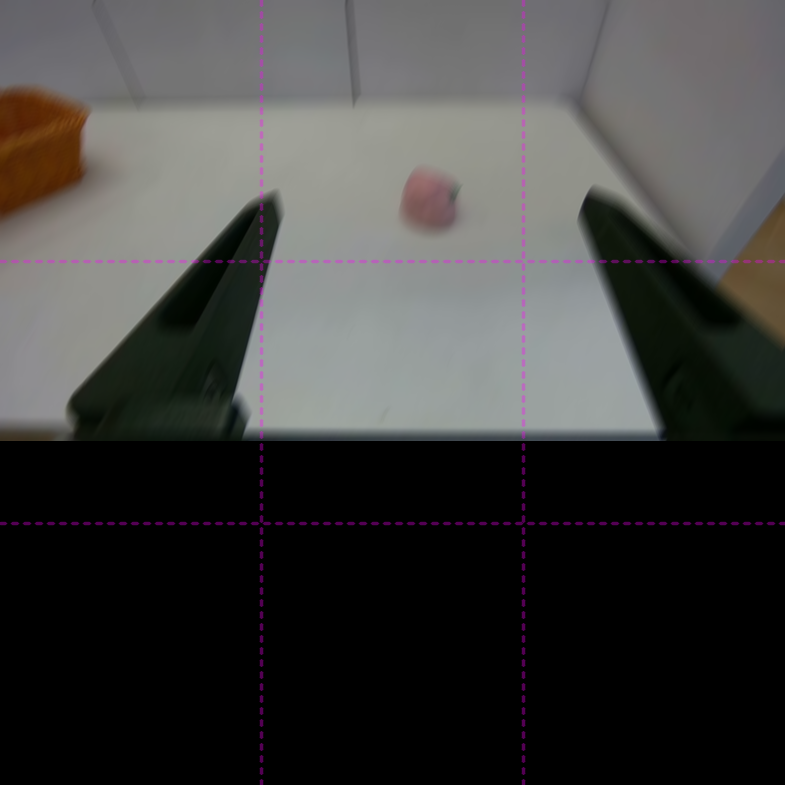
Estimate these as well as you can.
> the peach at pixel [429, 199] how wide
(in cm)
I'd put it at 5cm.
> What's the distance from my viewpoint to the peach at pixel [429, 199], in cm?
It's about 38cm away.
